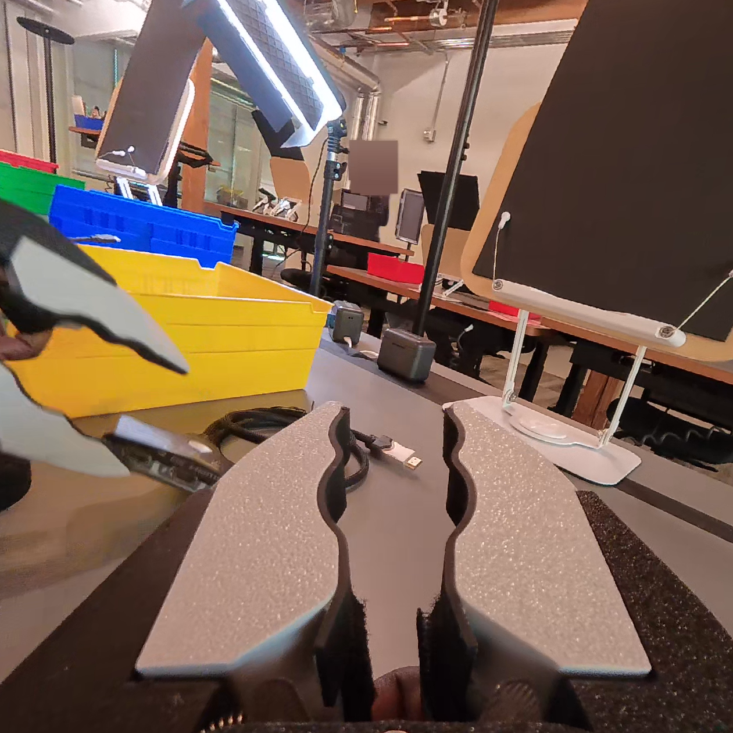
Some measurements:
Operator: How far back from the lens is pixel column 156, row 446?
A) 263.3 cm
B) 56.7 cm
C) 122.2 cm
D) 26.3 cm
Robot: D
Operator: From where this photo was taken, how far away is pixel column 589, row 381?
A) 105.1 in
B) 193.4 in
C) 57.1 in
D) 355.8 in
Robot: A
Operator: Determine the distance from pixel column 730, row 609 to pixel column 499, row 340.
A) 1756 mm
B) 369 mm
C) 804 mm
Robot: A
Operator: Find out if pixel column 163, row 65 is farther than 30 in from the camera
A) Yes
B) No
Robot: A
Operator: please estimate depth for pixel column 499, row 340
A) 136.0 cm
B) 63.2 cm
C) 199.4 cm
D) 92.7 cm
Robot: C
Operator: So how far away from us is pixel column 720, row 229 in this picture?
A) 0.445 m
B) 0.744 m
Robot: A
